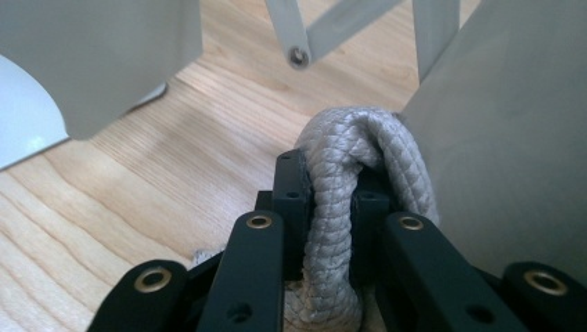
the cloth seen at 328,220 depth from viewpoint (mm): 80
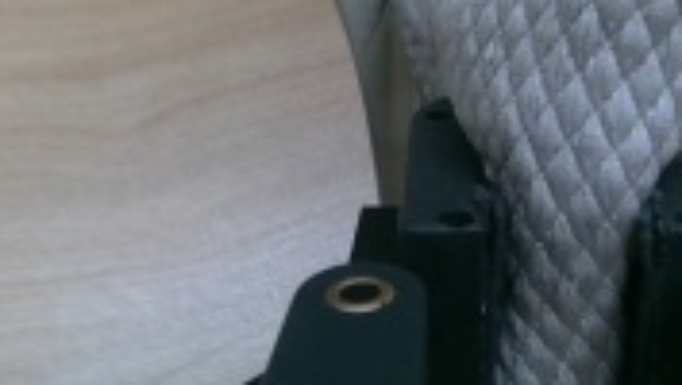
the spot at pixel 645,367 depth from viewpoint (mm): 79
